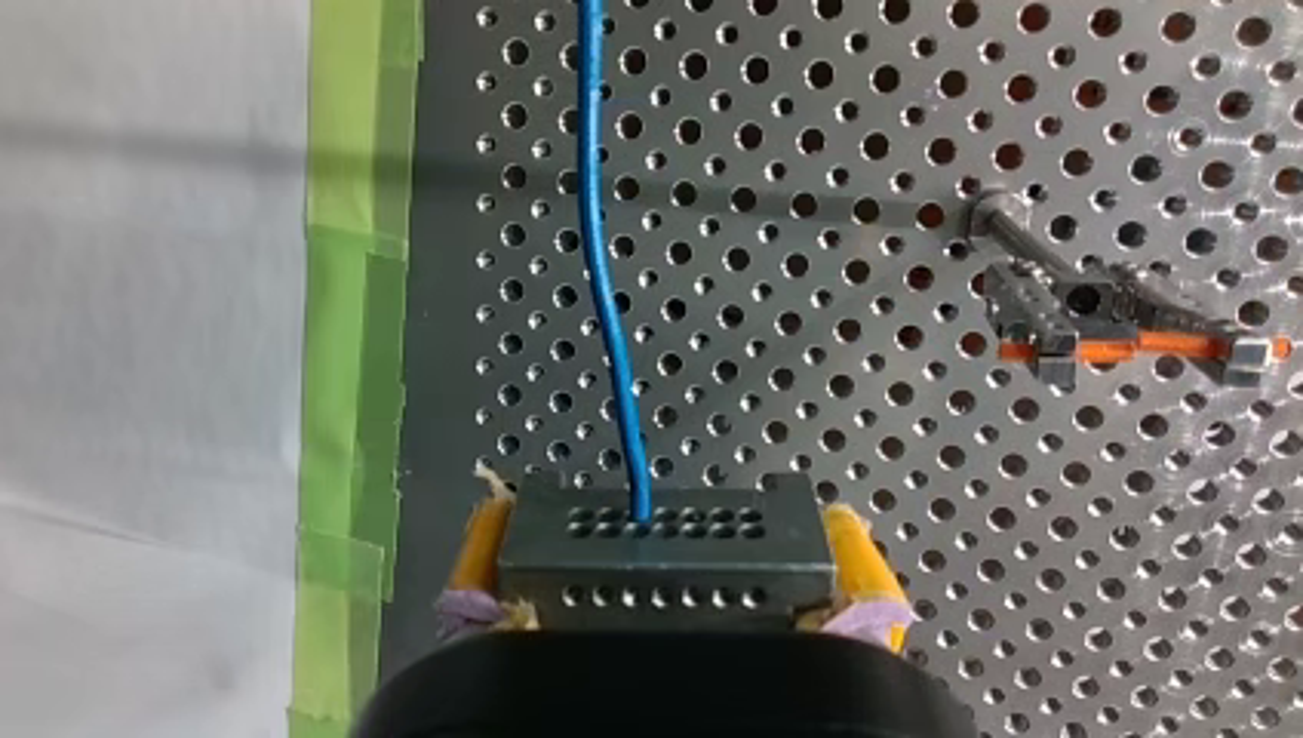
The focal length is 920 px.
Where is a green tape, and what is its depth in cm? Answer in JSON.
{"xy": [348, 309], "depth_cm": 35.1}
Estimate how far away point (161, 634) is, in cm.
42.5
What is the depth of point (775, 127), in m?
0.299
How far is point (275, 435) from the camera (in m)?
0.377
